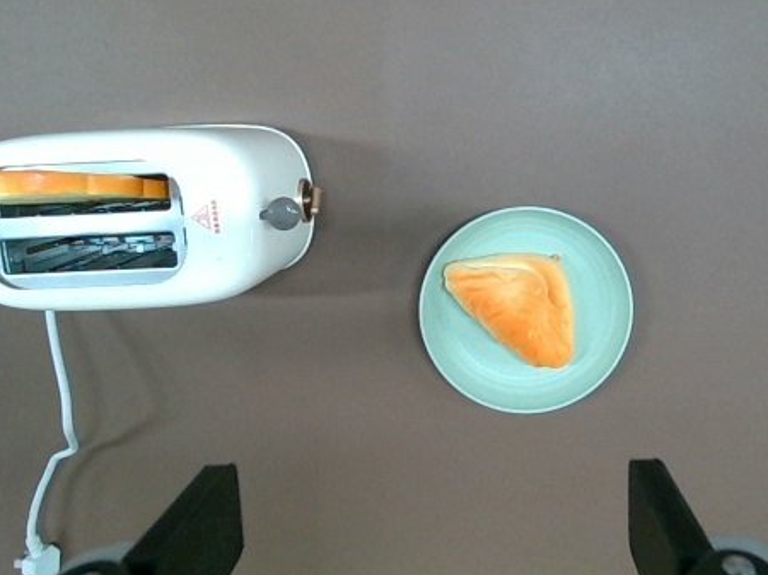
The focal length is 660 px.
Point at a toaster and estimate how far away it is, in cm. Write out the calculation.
Location: (232, 224)
Edge pixels: (131, 130), (143, 308)
Size in the image = sqrt((143 - 131)**2 + (308 - 130)**2) = 178 px
True size ~ 12.8 cm
Distance from the camera = focal length * true size / size in the image = 660 * 12.8 / 178 = 47.5 cm
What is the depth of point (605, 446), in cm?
65.8
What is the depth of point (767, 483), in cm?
66.3
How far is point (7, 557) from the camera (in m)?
0.68
